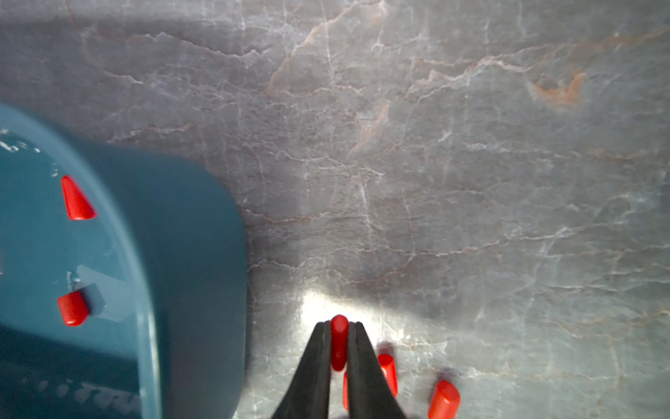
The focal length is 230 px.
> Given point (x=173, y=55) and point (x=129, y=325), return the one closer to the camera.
Point (x=173, y=55)
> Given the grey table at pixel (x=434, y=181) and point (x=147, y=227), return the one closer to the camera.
Point (x=147, y=227)
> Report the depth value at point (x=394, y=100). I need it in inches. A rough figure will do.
4 inches
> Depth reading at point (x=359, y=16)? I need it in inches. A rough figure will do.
4 inches
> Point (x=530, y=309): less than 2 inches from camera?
No
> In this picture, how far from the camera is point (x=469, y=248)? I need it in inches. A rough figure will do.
4 inches
